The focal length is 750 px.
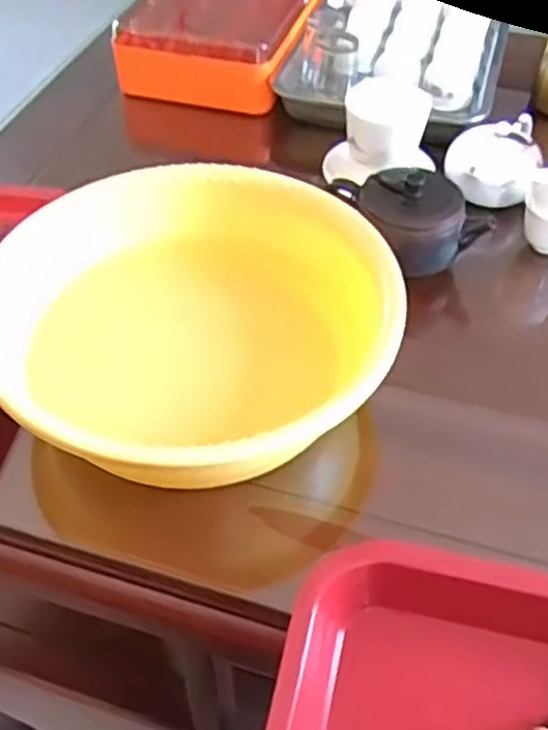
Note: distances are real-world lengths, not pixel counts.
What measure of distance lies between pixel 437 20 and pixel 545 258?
1.169 ft

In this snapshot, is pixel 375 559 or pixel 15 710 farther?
pixel 15 710

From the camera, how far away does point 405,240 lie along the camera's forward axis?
63.4 centimetres

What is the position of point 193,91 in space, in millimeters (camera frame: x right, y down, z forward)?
(-90, -304, 836)

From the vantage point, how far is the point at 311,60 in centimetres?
82.2

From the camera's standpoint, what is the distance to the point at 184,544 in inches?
22.38

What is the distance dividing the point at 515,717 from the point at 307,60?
674mm

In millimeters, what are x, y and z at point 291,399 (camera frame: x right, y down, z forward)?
(13, 26, 573)

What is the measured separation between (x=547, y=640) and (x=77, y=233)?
0.421 metres

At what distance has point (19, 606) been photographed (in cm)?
84.2

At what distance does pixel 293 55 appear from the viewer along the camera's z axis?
32.65 inches

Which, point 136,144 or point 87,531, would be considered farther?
point 136,144

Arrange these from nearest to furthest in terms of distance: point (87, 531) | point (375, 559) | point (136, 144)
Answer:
point (375, 559), point (87, 531), point (136, 144)

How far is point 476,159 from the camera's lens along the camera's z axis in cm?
68.8

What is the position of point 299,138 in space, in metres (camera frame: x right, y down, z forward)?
(0.029, -0.258, 0.855)

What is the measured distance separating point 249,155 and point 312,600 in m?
0.573

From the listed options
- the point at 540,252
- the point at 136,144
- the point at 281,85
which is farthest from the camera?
the point at 136,144

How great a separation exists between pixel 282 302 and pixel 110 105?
1.354 ft

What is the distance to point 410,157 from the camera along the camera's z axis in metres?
0.693

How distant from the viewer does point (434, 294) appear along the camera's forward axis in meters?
0.680

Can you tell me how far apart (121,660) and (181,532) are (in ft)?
1.118

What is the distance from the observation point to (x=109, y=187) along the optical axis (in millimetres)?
572

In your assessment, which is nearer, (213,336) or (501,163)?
(213,336)
